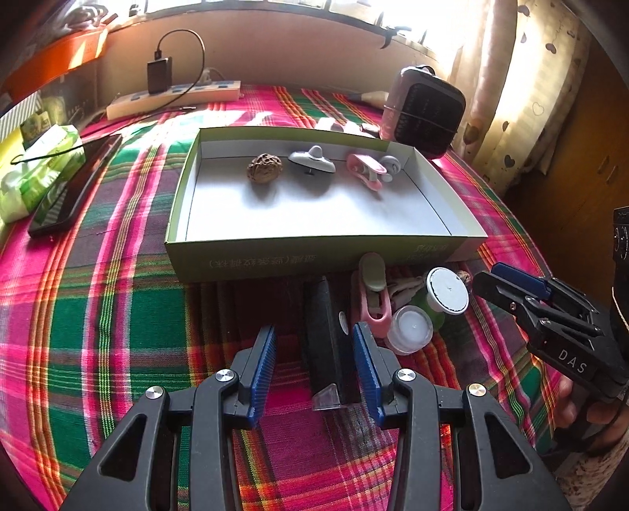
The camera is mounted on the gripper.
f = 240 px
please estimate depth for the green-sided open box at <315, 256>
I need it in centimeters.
~13.9 centimeters
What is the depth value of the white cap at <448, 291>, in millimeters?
~133 millimeters
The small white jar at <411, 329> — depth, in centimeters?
~12.7 centimeters
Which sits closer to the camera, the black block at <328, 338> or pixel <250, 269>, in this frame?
the black block at <328, 338>
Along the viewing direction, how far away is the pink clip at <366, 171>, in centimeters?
~22.3 centimeters
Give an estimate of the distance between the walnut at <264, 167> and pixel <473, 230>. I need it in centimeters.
~19.2 centimeters
